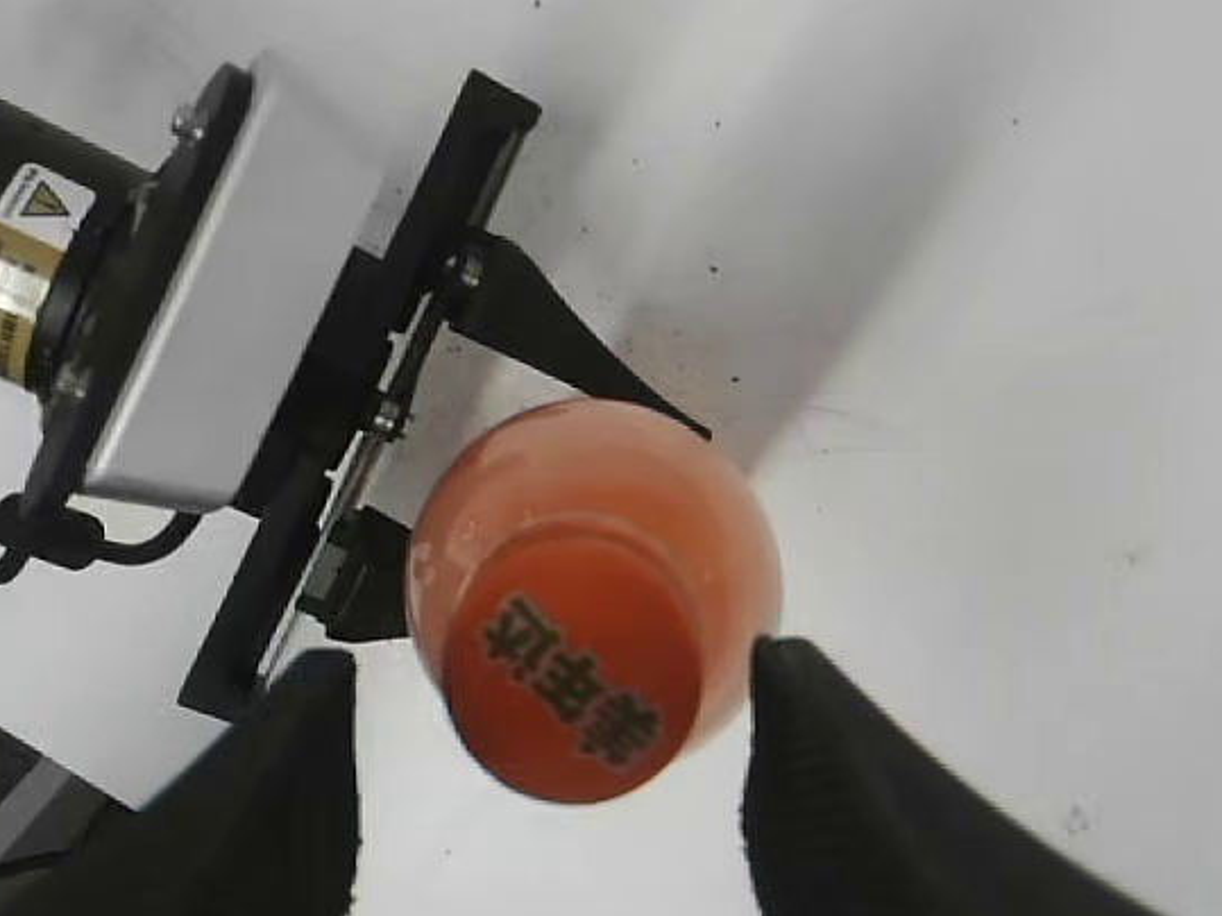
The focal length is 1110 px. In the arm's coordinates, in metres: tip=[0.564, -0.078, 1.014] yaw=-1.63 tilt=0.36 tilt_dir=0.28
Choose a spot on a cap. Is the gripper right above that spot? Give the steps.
Cap: at (574, 669)
Going straight down, the gripper lands at: (557, 723)
Offset right in the image ≈ 0.002 m
Offset up in the image ≈ 0.006 m
Image right, in the arm's axes = (cos(yaw), sin(yaw)) = (cos(-1.63), sin(-1.63)) = (-0.059, -0.998)
Image up, in the arm's axes = (-sin(yaw), cos(yaw)) = (0.998, -0.059)
Move = offset right × image right + offset up × image up = 0.002 × (-0.059, -0.998) + 0.006 × (0.998, -0.059) = (0.006, -0.002) m
New position = tip + move = (0.564, -0.078) + (0.006, -0.002) = (0.570, -0.080) m
Length of the move = √(0.006² + (-0.002)²) = 0.006 m
Lined up (within 0.02 m)? 0.006 < 0.02, so yes
